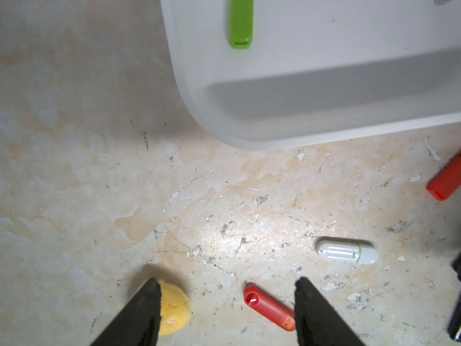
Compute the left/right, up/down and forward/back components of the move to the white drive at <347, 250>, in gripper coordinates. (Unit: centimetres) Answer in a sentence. Using the gripper's own axes, the move from the fingertips to the white drive at <347, 250> is 10.5 cm right, 6.8 cm down and 8.2 cm forward.
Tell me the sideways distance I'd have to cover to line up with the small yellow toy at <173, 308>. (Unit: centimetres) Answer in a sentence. To line the gripper up with the small yellow toy at <173, 308>, it needs to move 5.5 cm left.
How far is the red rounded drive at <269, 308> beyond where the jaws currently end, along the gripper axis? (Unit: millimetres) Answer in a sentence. The gripper's remaining advance to be level with the red rounded drive at <269, 308> is 66 mm.
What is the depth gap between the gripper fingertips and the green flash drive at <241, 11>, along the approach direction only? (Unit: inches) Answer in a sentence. The approach depth from the fingertips to the green flash drive at <241, 11> is about 5.2 in.
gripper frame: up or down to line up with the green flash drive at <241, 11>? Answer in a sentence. For pointing at the green flash drive at <241, 11>, the required vertical shift in the tool frame is up.
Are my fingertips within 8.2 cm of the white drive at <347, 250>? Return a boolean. False
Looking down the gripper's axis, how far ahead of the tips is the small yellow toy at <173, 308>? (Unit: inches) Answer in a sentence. The along-axis distance from the fingertips to the small yellow toy at <173, 308> works out to 2.1 in.
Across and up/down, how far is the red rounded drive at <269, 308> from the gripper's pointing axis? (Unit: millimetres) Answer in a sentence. To line the gripper up with the red rounded drive at <269, 308> in its own frame, it should move 33 mm right and 124 mm down.
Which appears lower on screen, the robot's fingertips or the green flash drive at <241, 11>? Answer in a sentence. In the image, the robot's fingertips appear lower than the green flash drive at <241, 11>.
